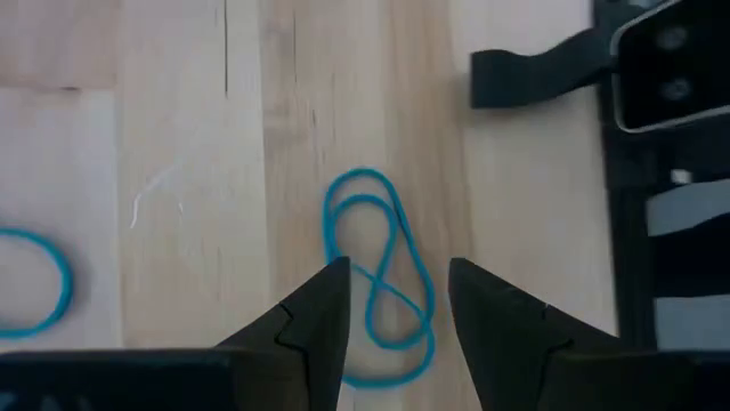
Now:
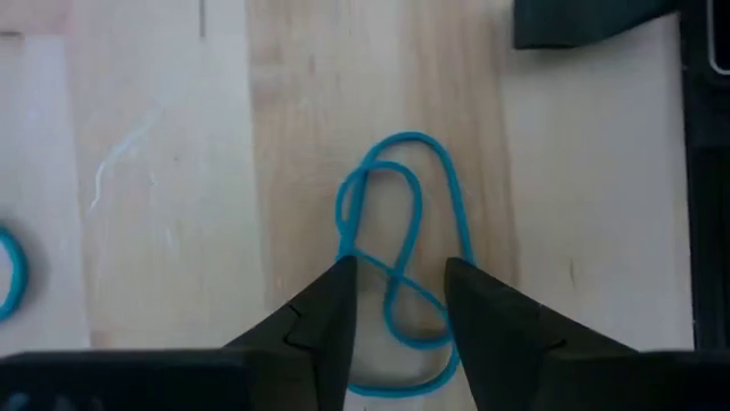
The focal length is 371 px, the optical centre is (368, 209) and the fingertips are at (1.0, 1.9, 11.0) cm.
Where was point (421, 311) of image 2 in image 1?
[399, 313]
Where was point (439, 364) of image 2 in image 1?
[414, 361]
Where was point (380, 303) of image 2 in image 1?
[363, 306]
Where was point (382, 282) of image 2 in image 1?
[365, 288]
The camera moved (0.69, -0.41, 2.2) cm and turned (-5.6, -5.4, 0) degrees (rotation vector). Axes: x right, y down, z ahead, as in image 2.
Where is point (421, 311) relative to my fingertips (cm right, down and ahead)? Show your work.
Match in image 1: (399, 313)
Lens distortion: small
With the camera's turn undone = (399, 313) rotated by (5.6, 5.4, 0) degrees = (434, 276)
Disparity in y = 276 − 311 = -35 px
Pixels from centre = 276 − 209 = 67 px
Depth = (focal length × move down − pixels from centre × move ahead) / disparity = (371 × (-0.41) − 67 × 2.2) / (-35) = (-152.11 − 147.4) / (-35) = -299.51 / (-35) = 8.6 cm
Right of the camera = (x − centre x) × depth / focal length = (421 − 368) × 8.6 / 371 = 1.2 cm
Down from the camera = (y − centre y) × depth / focal length = (311 − 209) × 8.6 / 371 = 2.4 cm
From the fingertips = (right, down, depth) − fingertips = (1.2, 2.4, 8.6) − (1.0, 1.9, 11.0) = (0.2, 0.5, -2.4) cm
Would the fingertips close on that exact spot? yes
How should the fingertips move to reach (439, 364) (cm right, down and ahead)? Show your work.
Match in image 1: (414, 361)
Lens distortion: small
With the camera's turn undone = (414, 361) rotated by (5.6, 5.4, 0) degrees = (448, 322)
Disparity in y = 322 − 364 = -42 px
Pixels from centre = 322 − 209 = 113 px
Depth = (focal length × move down − pixels from centre × move ahead) / disparity = (371 × (-0.41) − 113 × 2.2) / (-42) = (-152.11 − 248.6) / (-42) = -400.71 / (-42) = 9.5 cm
Right of the camera = (x − centre x) × depth / focal length = (439 − 368) × 9.5 / 371 = 1.8 cm
Down from the camera = (y − centre y) × depth / focal length = (364 − 209) × 9.5 / 371 = 4.0 cm
From the fingertips = (right, down, depth) − fingertips = (1.8, 4.0, 9.5) − (1.0, 1.9, 11.0) = (0.8, 2.1, -1.5) cm
Would the fingertips close on that exact spot? maybe
